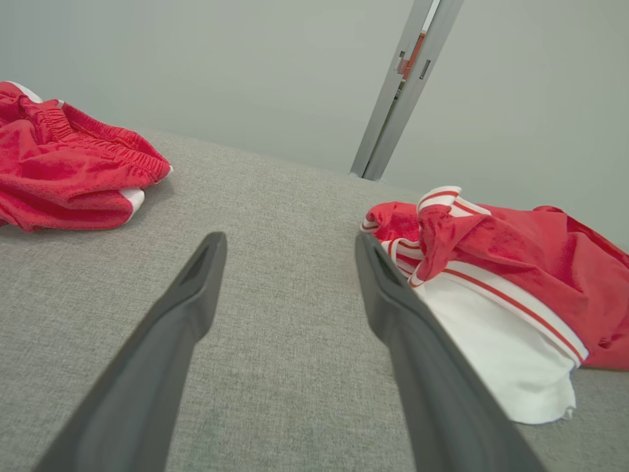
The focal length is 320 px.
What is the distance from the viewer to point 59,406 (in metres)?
0.139

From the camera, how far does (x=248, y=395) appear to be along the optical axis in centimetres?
16.9

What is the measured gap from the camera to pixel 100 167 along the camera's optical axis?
0.678 ft

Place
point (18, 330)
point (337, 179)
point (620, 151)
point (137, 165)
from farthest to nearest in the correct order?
point (620, 151) > point (337, 179) > point (137, 165) > point (18, 330)

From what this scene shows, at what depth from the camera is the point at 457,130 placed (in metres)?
0.694

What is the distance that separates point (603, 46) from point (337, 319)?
2.495 feet

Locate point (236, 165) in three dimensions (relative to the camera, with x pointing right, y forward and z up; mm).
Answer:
(-87, 360, 83)

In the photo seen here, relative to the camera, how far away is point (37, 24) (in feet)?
1.782

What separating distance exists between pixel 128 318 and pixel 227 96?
0.576 meters

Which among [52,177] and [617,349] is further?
[617,349]

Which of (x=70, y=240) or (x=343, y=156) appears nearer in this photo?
(x=70, y=240)

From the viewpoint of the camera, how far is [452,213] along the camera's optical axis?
224 mm

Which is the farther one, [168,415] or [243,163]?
[243,163]

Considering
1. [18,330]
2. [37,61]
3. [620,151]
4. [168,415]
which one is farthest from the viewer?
[620,151]

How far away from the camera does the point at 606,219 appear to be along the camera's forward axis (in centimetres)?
83.5

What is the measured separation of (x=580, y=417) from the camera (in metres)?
0.221

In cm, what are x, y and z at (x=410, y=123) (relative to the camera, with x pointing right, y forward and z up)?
(20.5, 68.4, 24.0)

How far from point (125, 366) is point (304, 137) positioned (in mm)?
681

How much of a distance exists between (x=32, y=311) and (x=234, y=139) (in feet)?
1.930

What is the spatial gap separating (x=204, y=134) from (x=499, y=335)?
0.655m

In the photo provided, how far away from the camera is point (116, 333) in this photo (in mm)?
171

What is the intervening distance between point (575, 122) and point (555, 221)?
1.921ft

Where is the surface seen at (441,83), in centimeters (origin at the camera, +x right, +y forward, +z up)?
(25.1, 63.6, 30.2)
